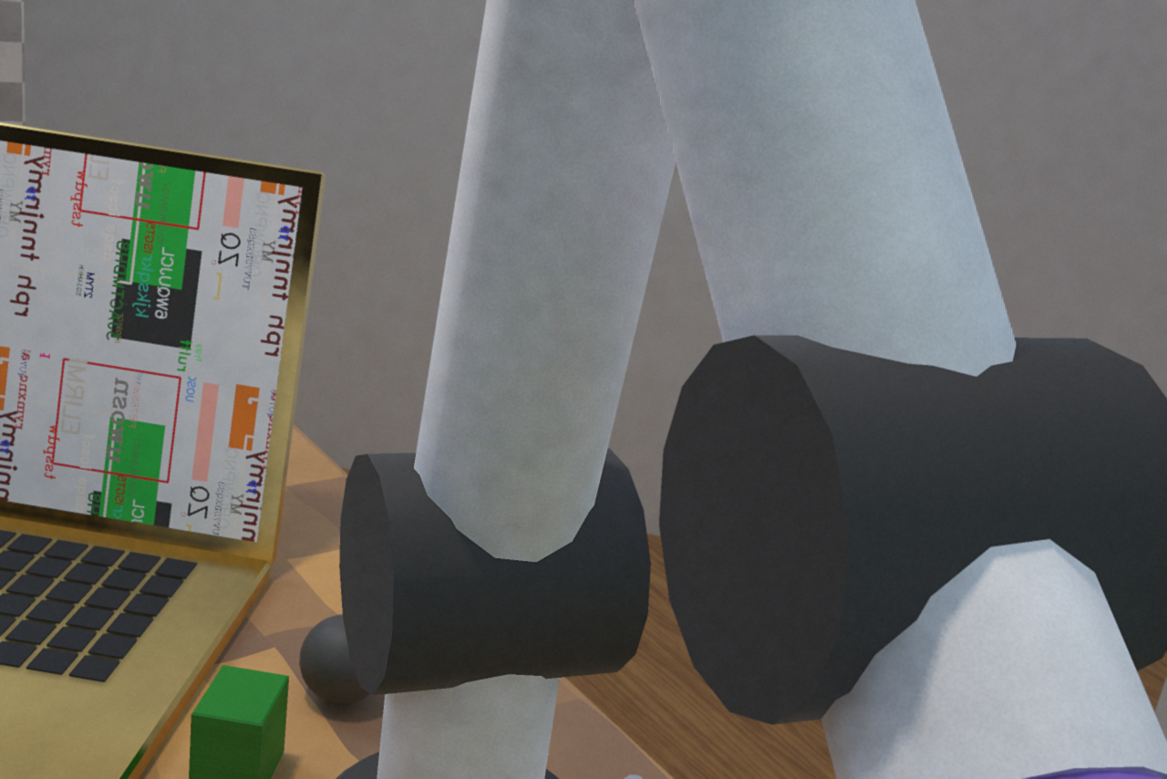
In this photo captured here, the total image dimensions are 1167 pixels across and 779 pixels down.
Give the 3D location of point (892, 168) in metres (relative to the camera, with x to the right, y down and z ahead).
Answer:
(0.063, -0.045, 0.272)

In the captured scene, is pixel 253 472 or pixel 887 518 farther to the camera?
pixel 253 472

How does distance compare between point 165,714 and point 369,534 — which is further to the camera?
point 165,714

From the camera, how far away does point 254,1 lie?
2671 mm

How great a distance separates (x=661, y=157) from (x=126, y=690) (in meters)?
0.359

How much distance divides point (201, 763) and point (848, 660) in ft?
1.181

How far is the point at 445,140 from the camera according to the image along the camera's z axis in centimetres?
268.2

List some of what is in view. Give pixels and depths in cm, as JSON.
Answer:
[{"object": "block", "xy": [239, 725], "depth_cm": 52.2}]

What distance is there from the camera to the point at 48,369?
690mm

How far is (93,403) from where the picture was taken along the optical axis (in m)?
0.691

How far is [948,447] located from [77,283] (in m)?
0.547

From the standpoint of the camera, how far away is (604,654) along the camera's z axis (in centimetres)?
44.1

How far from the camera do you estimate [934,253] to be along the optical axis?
0.886ft

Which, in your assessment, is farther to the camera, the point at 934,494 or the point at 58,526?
the point at 58,526

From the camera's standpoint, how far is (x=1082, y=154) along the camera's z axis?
244.6 cm

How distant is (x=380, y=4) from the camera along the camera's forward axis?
2.621 meters

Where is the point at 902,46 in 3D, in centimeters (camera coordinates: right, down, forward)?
(6.7, -7.2, 28.1)

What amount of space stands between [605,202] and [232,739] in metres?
0.287
